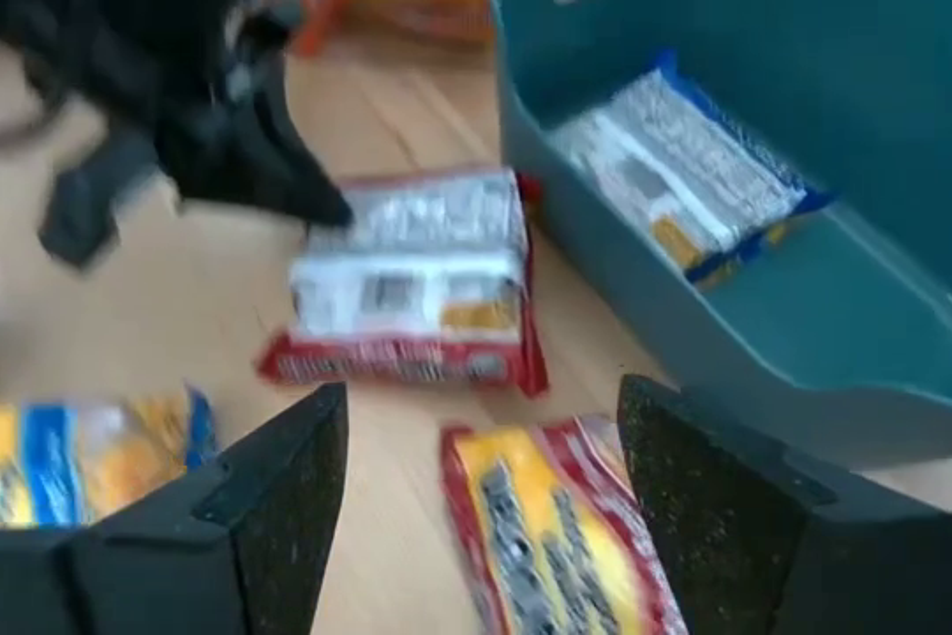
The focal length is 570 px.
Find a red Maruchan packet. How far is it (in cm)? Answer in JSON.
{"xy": [413, 281], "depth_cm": 26.5}
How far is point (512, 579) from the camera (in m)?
0.21
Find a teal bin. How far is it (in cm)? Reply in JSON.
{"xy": [827, 346], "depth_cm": 28.0}
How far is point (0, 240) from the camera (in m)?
0.32
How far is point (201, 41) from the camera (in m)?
0.23
